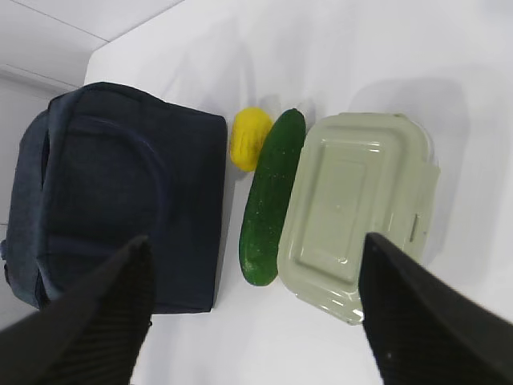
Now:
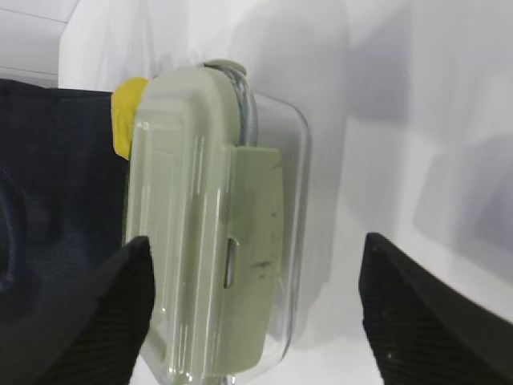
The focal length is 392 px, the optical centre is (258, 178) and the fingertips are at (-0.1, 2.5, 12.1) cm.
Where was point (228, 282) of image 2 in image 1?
[413, 239]
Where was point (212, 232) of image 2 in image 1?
[407, 210]
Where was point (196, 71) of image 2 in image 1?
[390, 118]
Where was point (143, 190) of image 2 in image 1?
[317, 184]
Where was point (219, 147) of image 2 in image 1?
[418, 163]
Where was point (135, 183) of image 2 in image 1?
[309, 179]
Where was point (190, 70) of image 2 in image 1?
[382, 116]
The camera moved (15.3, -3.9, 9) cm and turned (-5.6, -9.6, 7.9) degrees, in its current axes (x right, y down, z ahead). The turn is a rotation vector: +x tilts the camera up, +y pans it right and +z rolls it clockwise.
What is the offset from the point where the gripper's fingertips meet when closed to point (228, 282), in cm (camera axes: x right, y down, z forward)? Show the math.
In image 1: (413, 239)
Lens distortion: small
Corrected for the turn = (413, 239) rotated by (5.6, 9.6, -7.9) degrees = (498, 176)
Parallax in x = 498 − 228 = 270 px
Pixels from centre = 498 − 258 = 240 px
Depth = (focal length × move right − pixels from centre × move ahead) ÷ parallax = (392 × 15.3 − 240 × 9) ÷ 270 = (5997.6 − 2160) ÷ 270 = 3837.6 ÷ 270 = 14.2 cm
Right of the camera = (x − centre x) × depth ÷ focal length = (228 − 258) × 14.2 ÷ 392 = -1.1 cm
Down from the camera = (y − centre y) × depth ÷ focal length = (282 − 178) × 14.2 ÷ 392 = 3.8 cm
From the fingertips = (right, down, depth) − fingertips = (-1.1, 3.8, 14.2) − (-0.1, 2.5, 12.1) = (-1.0, 1.3, 2.1) cm
If I closed now, would that point be between the fingertips? no
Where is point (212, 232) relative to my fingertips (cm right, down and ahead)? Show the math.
In image 1: (407, 210)
Lens distortion: small
Corrected for the turn = (407, 210) rotated by (5.6, 9.6, -7.9) degrees = (488, 145)
Parallax in x = 488 − 212 = 276 px
Pixels from centre = 488 − 258 = 230 px
Depth = (focal length × move right − pixels from centre × move ahead) ÷ parallax = (392 × 15.3 − 230 × 9) ÷ 276 = (5997.6 − 2070) ÷ 276 = 3927.6 ÷ 276 = 14.2 cm
Right of the camera = (x − centre x) × depth ÷ focal length = (212 − 258) × 14.2 ÷ 392 = -1.7 cm
Down from the camera = (y − centre y) × depth ÷ focal length = (232 − 178) × 14.2 ÷ 392 = 2.0 cm
From the fingertips = (right, down, depth) − fingertips = (-1.7, 2.0, 14.2) − (-0.1, 2.5, 12.1) = (-1.6, -0.5, 2.1) cm
If I closed now, would that point be between the fingertips? no
